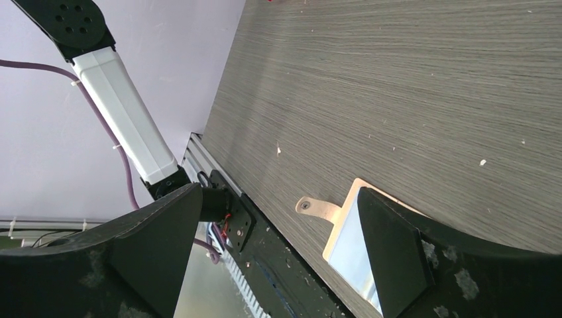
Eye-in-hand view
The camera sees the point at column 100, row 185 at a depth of 69.8 cm.
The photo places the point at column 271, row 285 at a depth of 40.3 cm.
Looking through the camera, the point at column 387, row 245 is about 10.8 cm away.
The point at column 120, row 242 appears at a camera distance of 7.8 cm.
